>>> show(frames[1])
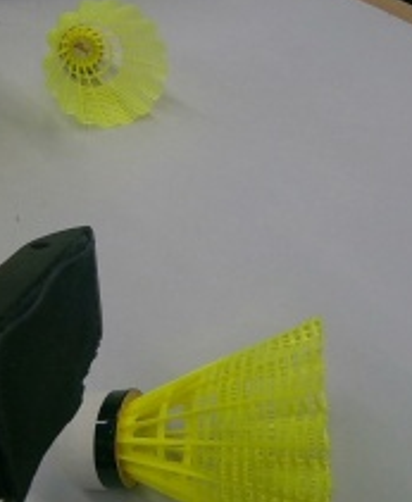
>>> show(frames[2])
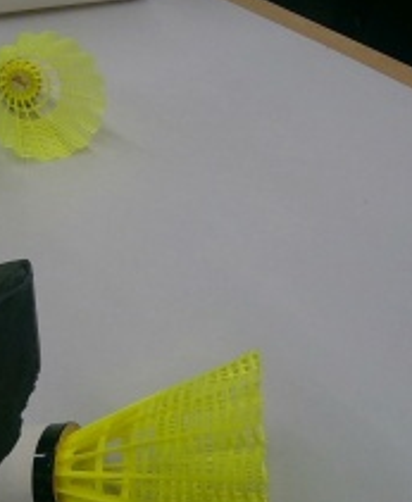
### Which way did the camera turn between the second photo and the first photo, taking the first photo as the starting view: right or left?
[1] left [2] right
[2]

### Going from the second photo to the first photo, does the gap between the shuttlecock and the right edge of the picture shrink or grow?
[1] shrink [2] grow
[1]

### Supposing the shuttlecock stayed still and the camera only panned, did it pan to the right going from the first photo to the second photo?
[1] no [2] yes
[2]

